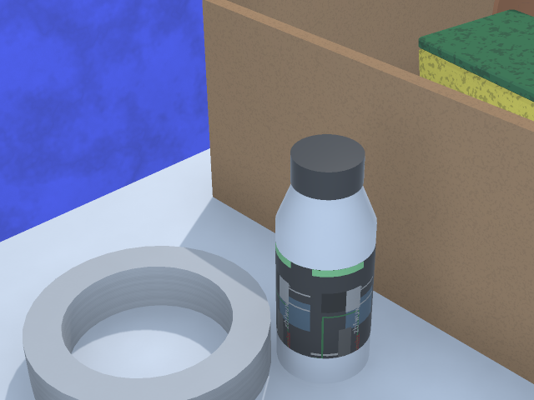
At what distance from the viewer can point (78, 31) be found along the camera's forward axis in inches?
34.86

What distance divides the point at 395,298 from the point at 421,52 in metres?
0.156

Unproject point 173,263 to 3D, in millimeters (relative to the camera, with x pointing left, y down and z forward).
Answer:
(45, 31, 466)

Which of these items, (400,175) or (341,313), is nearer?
(341,313)

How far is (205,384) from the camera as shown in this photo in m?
0.397

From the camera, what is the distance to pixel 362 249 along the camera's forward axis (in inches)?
15.62

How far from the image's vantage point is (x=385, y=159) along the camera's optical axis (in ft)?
1.445

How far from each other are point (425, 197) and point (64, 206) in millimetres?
592

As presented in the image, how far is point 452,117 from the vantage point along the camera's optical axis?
0.401 meters

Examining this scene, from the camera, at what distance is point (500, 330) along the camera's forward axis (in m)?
0.431

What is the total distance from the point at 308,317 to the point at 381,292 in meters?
0.080

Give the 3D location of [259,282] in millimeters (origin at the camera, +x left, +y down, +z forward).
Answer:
(4, 42, 491)

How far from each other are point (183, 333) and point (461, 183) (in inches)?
5.86

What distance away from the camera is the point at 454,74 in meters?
0.530

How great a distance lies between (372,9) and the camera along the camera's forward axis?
582 millimetres

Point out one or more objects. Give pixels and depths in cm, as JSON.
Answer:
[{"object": "bottle", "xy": [324, 262], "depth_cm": 39.4}]

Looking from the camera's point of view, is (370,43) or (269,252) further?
(370,43)

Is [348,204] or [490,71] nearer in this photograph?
[348,204]
